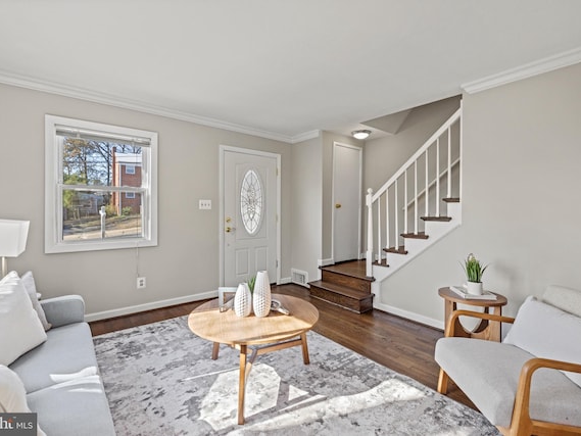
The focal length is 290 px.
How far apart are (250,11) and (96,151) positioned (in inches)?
92.7

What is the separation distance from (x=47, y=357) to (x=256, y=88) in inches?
103

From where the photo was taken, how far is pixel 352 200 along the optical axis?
191 inches

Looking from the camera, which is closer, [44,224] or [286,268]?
[44,224]

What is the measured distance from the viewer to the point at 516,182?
100 inches

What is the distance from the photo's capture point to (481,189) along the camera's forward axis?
2761 mm

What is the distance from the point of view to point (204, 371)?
2213mm

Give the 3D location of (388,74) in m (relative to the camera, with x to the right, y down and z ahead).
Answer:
(0.87, -1.27, 2.59)

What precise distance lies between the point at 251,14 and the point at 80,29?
3.89ft

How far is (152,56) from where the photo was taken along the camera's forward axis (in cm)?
233

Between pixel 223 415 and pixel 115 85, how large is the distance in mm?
2981

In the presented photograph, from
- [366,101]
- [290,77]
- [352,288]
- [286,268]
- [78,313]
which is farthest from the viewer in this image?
[286,268]

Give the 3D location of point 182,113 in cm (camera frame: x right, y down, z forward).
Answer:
(-133, -128, 363)

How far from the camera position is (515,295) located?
254 cm

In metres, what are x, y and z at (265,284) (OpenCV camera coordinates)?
(-0.18, 0.49, 2.18)

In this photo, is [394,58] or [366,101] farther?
[366,101]

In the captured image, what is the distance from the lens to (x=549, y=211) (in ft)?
7.77

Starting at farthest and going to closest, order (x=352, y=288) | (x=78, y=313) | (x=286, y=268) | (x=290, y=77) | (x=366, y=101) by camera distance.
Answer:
(x=286, y=268) > (x=352, y=288) > (x=366, y=101) > (x=290, y=77) > (x=78, y=313)

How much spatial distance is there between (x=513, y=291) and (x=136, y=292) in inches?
151

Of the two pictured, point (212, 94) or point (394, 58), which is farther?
point (212, 94)

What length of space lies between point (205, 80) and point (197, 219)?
1753mm

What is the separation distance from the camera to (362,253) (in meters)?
4.99

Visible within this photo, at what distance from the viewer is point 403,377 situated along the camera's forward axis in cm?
214
